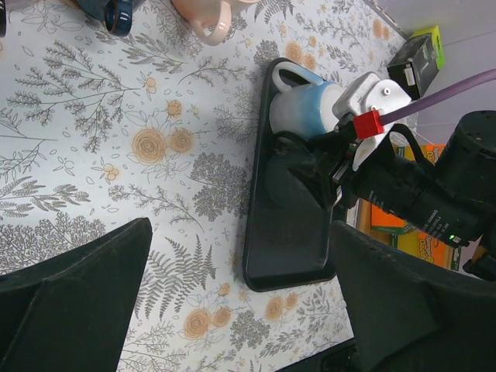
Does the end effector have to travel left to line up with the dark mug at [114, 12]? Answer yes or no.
yes
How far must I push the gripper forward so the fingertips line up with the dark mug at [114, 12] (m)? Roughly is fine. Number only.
0.19
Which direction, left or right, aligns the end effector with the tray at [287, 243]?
right
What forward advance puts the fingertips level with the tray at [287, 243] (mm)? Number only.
170
